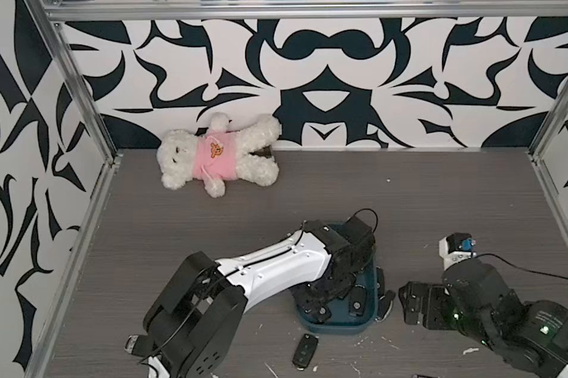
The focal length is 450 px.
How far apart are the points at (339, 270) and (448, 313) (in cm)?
16.9
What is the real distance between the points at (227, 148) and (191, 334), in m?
0.653
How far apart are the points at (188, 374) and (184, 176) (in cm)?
68.7
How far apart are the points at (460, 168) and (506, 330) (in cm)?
76.2
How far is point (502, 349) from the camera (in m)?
0.536
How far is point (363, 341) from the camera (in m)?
0.900
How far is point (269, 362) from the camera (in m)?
0.867
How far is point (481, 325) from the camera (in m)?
0.587
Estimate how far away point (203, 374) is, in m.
0.521
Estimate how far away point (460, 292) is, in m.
0.574
